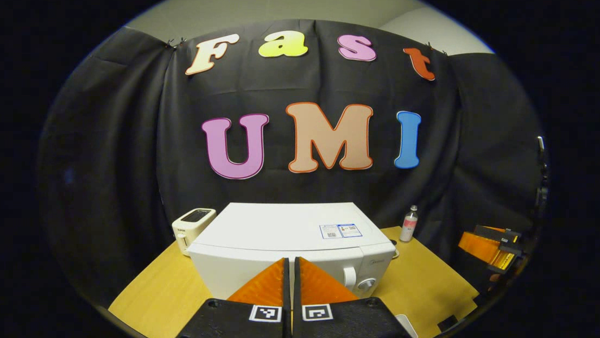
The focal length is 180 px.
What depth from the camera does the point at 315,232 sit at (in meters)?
0.33

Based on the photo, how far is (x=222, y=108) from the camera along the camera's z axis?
2.098 ft

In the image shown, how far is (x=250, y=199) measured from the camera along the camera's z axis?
703mm

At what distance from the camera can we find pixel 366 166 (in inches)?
27.12

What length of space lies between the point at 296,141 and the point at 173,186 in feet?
2.08

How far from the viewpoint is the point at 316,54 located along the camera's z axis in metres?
0.61

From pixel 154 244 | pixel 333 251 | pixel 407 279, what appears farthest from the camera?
pixel 154 244

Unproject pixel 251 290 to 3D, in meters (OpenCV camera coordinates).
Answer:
(-0.029, 0.084, 0.078)

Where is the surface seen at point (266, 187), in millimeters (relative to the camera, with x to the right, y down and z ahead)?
(-137, 86, 693)

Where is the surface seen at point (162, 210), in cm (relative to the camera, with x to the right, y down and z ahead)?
(-71.3, 22.3, 66.5)

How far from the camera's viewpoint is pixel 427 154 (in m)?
0.66

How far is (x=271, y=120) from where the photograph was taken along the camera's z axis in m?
0.65

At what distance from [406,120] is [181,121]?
3.340 ft

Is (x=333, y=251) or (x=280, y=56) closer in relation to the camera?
(x=333, y=251)

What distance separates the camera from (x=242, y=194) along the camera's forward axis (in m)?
0.70

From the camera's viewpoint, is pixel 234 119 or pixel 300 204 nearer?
pixel 300 204

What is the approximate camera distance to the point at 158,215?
635 mm

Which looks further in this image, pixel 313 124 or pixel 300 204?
pixel 313 124

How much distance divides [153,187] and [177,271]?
49.7 centimetres

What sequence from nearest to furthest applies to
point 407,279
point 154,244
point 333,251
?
point 333,251 → point 407,279 → point 154,244

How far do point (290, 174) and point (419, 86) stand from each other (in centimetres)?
83.0

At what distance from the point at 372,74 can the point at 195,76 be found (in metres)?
0.82

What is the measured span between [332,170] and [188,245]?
0.63m
